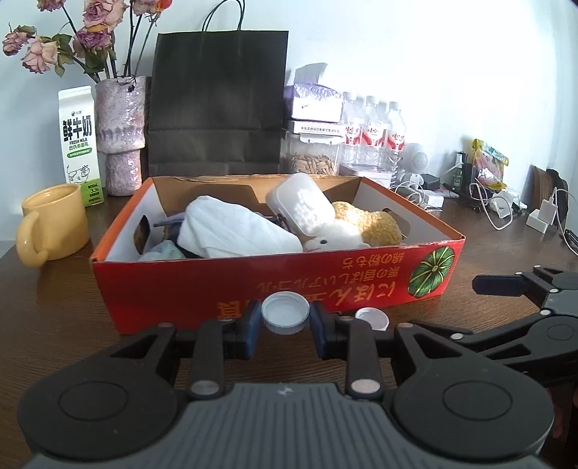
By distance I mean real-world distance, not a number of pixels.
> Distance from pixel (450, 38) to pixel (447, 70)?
10.9 cm or so.
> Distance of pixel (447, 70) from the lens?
58.1 cm or so.
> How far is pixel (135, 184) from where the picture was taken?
Pixel (135, 184) sits about 48.4 cm away.
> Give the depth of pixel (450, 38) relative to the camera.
Estimated at 53.6 cm.
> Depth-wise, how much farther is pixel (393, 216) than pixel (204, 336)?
Pixel (393, 216) is 26.7 cm farther back.
